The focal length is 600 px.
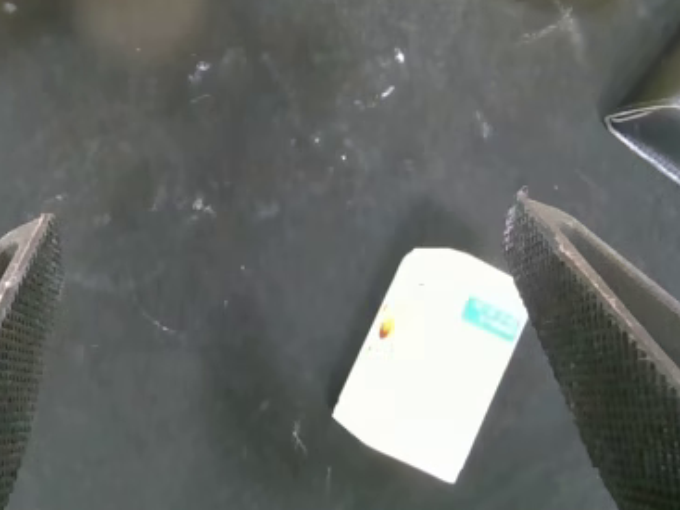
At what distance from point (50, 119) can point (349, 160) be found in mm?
123

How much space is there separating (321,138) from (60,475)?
17.4 centimetres

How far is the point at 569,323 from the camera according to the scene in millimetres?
109

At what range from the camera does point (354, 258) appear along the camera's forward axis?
259 millimetres

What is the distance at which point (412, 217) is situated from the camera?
266 millimetres

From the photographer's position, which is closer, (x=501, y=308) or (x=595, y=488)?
(x=501, y=308)

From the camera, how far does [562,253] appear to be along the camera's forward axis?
109 mm

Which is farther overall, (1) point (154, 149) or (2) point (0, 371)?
(1) point (154, 149)

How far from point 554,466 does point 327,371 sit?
0.115 m

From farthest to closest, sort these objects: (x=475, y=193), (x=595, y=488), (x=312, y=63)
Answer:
1. (x=595, y=488)
2. (x=475, y=193)
3. (x=312, y=63)

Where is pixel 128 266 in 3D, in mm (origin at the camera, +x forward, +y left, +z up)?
(230, 85, -5)

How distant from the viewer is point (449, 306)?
9.08 inches

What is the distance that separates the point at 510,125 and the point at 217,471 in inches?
7.70

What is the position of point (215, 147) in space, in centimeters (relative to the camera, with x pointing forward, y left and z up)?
(24.0, 5.1, 4.4)

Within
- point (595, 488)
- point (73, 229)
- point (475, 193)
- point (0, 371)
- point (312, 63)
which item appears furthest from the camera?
point (595, 488)

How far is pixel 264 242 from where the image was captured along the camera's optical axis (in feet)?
0.810

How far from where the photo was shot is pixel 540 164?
284mm

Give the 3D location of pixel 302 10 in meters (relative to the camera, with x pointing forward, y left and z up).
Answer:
(0.250, 0.016, 0.102)

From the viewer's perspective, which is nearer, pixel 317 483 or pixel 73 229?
pixel 73 229

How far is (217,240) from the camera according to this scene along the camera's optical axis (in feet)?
0.791

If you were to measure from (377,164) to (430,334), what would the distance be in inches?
3.02

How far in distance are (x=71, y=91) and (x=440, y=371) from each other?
0.177 meters

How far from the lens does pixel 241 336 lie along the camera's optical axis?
0.245 meters
